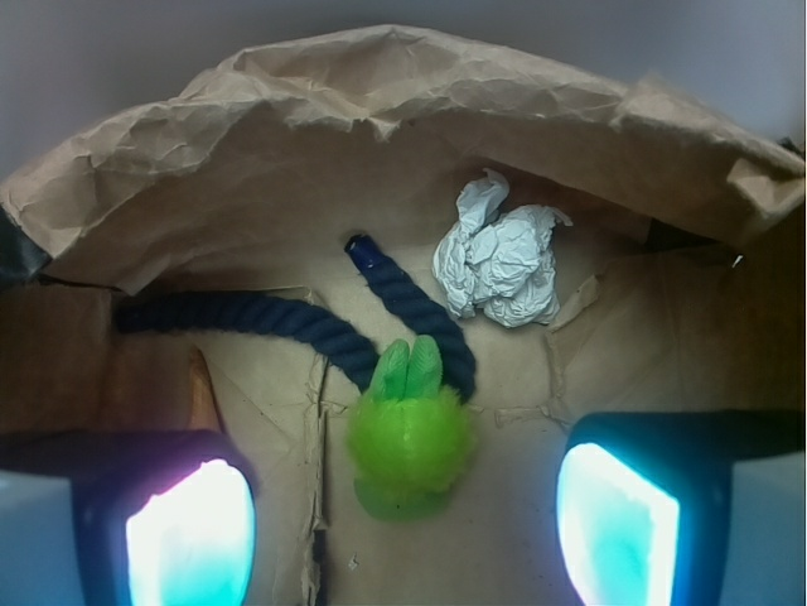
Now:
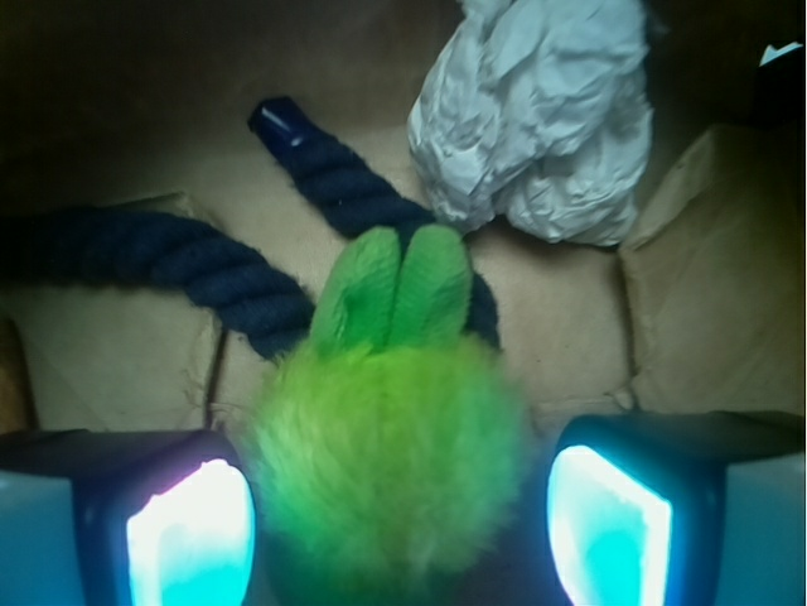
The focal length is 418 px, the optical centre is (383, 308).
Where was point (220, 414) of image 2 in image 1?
[325, 407]
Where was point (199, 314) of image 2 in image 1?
[314, 353]
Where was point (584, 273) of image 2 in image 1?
[530, 337]
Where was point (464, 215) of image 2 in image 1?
[459, 314]
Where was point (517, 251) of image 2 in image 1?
[493, 323]
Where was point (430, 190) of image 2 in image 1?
[443, 293]
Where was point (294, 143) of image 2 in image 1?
[370, 265]
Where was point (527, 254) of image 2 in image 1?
[498, 325]
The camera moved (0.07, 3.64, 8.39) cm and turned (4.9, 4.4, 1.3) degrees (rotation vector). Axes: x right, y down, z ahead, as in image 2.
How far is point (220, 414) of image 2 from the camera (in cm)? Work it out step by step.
In image 1: (325, 407)
Lens distortion: small
Corrected for the turn = (325, 407) rotated by (-4.9, -4.4, -1.3) degrees = (293, 449)
Parallax in x = 293 - 220 = 73 px
Pixels from centre = 293 - 383 = -90 px
Depth = (focal length * move right - pixels from centre * move ahead) / parallax = (418 * 0.07 - (-90) * 8.39) / 73 = (29.26 - (-755.1)) / 73 = 784.36 / 73 = 10.7 cm
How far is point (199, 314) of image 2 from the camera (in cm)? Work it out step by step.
In image 1: (314, 353)
Lens distortion: small
Corrected for the turn = (314, 353) rotated by (-4.9, -4.4, -1.3) degrees = (281, 393)
Parallax in x = 281 - 199 = 82 px
Pixels from centre = 281 - 383 = -102 px
Depth = (focal length * move right - pixels from centre * move ahead) / parallax = (418 * 0.07 - (-102) * 8.39) / 82 = (29.26 - (-855.78)) / 82 = 885.04 / 82 = 10.8 cm
